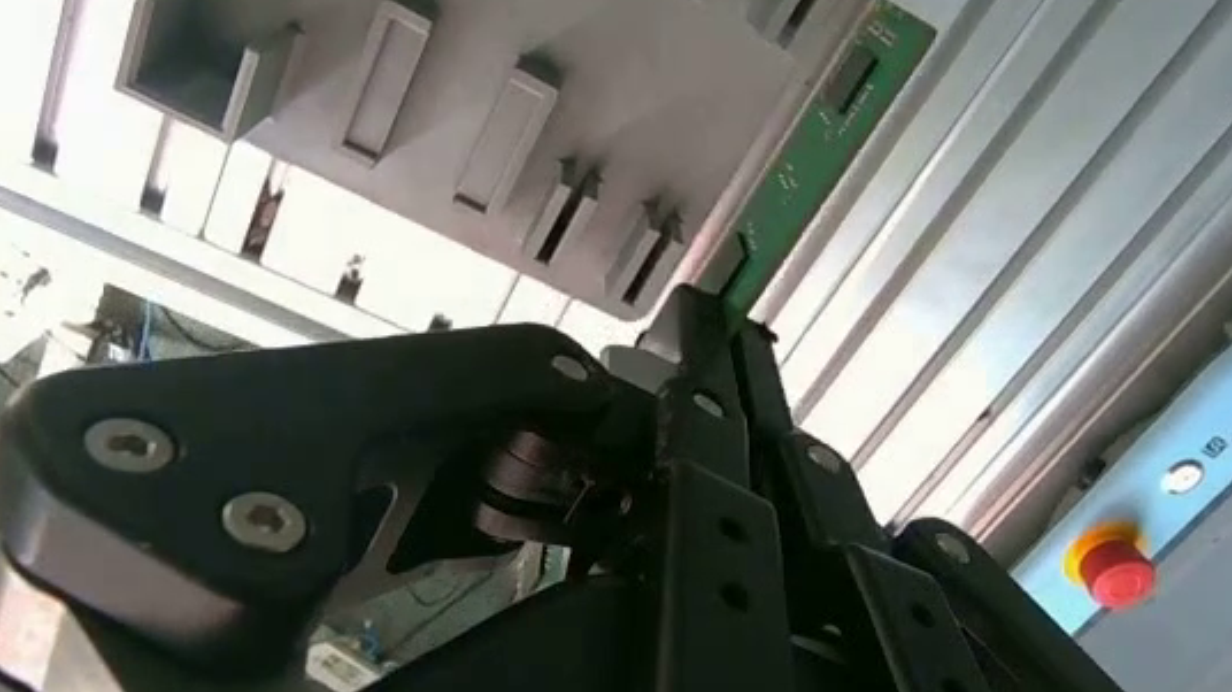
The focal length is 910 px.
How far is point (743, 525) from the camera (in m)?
0.097
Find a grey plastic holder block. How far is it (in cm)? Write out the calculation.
Location: (396, 40)
Opposite edges: (352, 156), (409, 8)
Apparent span = sqrt((409 - 352)^2 + (156 - 8)^2) = 159 px
Real span: about 5.6 cm
Depth = focal length * real span / apparent span = 910 * 5.6 / 159 = 32.1 cm
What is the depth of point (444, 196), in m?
0.347
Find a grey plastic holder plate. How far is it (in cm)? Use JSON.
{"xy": [575, 51], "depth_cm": 32.2}
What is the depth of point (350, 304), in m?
0.379
